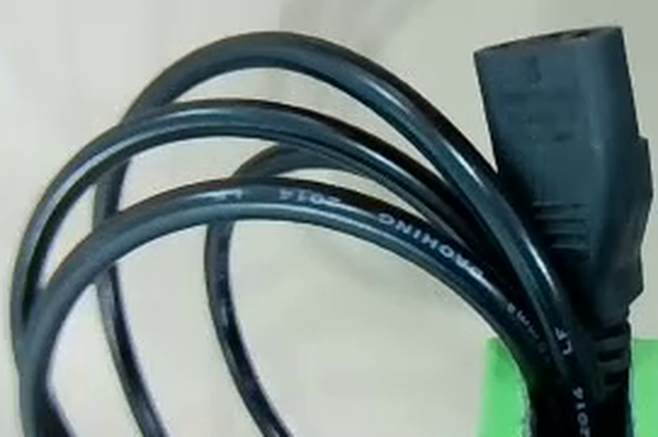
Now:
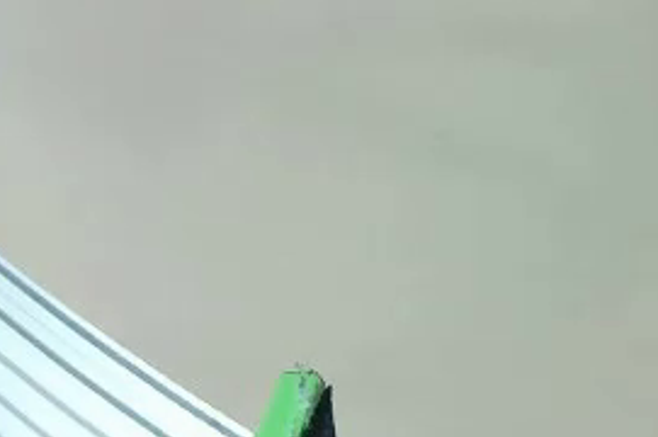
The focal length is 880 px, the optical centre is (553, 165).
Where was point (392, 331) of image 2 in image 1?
out of view
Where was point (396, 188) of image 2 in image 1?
out of view
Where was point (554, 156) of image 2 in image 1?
out of view
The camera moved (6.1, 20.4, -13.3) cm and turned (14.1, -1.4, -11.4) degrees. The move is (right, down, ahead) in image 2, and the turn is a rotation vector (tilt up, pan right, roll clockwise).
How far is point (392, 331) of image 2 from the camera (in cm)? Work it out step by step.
In image 1: out of view, so can't triangulate
Depth ≈ 38.5 cm
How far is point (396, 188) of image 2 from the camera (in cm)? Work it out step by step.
In image 1: out of view, so can't triangulate
Depth ≈ 38.5 cm
